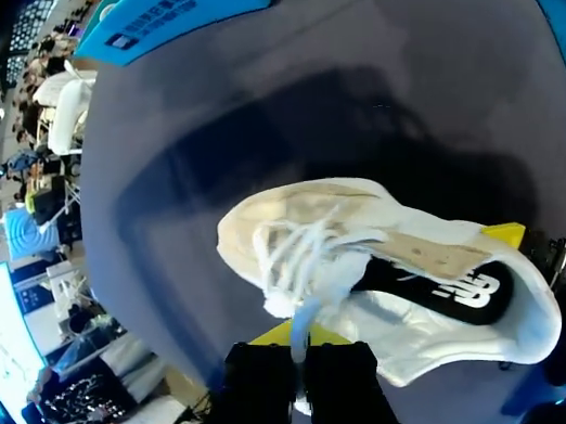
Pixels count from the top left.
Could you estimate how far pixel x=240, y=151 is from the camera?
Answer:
24.1cm
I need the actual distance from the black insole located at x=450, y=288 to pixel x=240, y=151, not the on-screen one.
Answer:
24.1cm
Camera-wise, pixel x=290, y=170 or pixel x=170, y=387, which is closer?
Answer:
Pixel x=290, y=170
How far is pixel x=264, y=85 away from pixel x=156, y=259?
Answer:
30.0cm
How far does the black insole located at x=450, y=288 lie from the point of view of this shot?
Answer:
13.9cm
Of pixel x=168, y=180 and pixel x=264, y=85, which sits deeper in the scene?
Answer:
Pixel x=168, y=180
